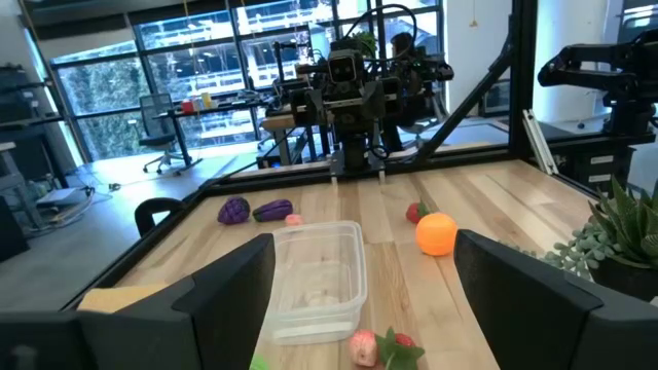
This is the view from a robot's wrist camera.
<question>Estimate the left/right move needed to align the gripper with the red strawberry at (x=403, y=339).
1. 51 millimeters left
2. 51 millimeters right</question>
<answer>2</answer>
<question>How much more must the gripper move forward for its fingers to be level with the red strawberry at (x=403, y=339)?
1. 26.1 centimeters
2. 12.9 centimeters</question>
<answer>2</answer>
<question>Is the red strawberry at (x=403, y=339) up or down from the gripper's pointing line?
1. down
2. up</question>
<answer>1</answer>
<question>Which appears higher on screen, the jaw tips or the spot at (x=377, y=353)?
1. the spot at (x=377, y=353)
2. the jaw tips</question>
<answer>2</answer>
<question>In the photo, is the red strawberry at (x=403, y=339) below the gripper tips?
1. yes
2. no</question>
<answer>1</answer>
